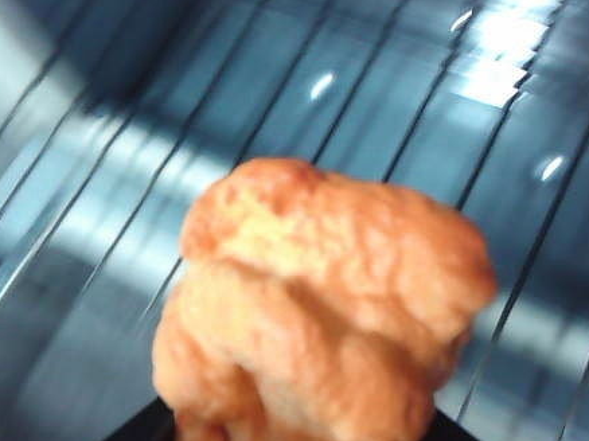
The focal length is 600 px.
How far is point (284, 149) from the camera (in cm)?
26.5
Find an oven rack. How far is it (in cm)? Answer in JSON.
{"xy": [490, 175], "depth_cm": 24.3}
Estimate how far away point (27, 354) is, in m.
0.277
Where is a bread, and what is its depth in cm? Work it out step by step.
Position in the image: (318, 335)
Opposite edges: (153, 348), (431, 419)
Size in the image = sqrt((431 - 153)^2 + (419 - 348)^2) = 287 px
Physical size ≈ 4.5 cm
Depth = focal length * physical size / size in the image = 600 * 4.5 / 287 = 9.4 cm
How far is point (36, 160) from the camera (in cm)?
30.3
